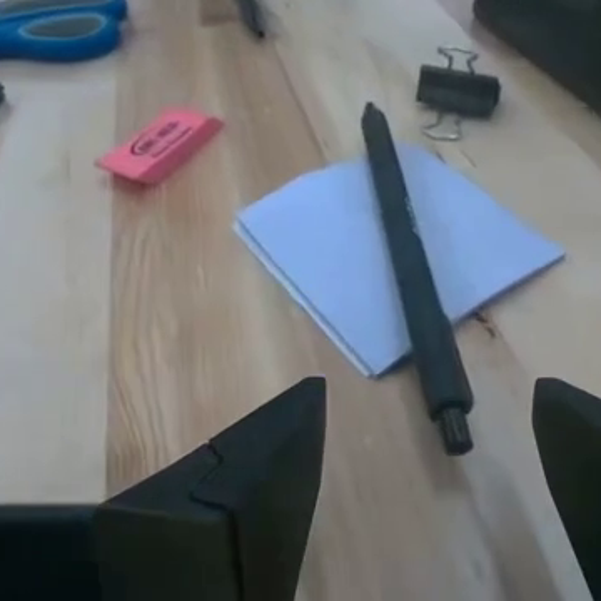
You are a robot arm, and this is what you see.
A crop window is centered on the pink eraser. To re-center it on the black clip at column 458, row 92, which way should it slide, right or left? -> right
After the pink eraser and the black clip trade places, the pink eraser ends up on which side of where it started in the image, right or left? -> right
